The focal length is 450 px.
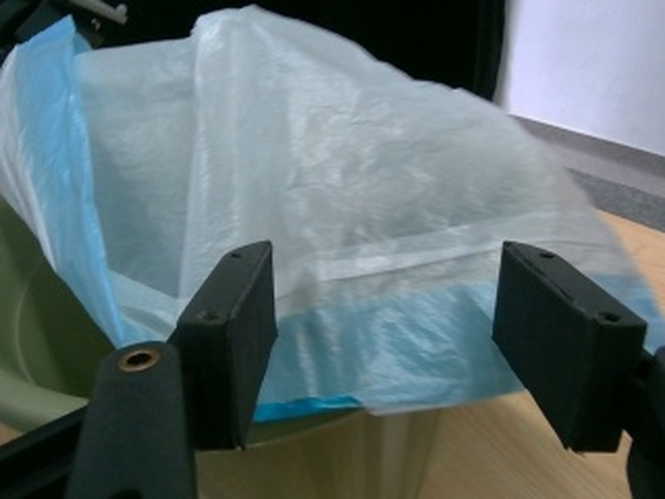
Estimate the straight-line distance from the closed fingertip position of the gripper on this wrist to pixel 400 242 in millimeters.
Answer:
42

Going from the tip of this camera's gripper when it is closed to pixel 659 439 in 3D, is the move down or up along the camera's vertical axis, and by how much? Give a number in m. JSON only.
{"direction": "down", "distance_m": 0.020}

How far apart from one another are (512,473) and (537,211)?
19.1 cm

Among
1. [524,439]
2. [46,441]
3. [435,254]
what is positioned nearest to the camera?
[46,441]

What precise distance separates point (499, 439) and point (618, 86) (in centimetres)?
165.8

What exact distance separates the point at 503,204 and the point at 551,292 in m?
0.084

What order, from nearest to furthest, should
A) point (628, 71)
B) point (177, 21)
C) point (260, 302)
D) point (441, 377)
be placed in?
point (260, 302) → point (441, 377) → point (177, 21) → point (628, 71)

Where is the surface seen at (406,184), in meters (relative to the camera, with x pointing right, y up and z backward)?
(0.026, 0.023, -0.160)

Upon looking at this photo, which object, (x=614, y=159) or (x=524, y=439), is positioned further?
(x=614, y=159)

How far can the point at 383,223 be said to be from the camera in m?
0.156

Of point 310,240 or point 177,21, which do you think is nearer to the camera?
point 310,240

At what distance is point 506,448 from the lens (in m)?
0.282

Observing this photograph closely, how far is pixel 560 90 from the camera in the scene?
166.3 centimetres

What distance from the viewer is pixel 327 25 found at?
145.4cm

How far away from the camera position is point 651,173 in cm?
154.8

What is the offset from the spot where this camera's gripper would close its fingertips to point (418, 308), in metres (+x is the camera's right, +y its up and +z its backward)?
(0.014, -0.011, -0.022)

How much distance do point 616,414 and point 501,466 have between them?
0.236 meters

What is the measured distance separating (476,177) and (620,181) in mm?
1707

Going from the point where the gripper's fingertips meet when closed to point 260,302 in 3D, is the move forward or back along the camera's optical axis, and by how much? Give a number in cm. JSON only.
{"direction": "back", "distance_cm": 2.1}

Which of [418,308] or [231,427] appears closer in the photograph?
[231,427]

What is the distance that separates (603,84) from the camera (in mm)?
1544

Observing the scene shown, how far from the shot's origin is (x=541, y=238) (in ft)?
0.507

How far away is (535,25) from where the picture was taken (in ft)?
5.309

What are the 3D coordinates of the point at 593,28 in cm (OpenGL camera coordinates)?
(87.9, 74.6, -148.4)

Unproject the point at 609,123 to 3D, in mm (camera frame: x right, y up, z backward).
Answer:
(1007, 456, -1597)

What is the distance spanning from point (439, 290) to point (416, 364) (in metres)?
0.025

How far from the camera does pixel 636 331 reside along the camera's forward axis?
0.067 meters
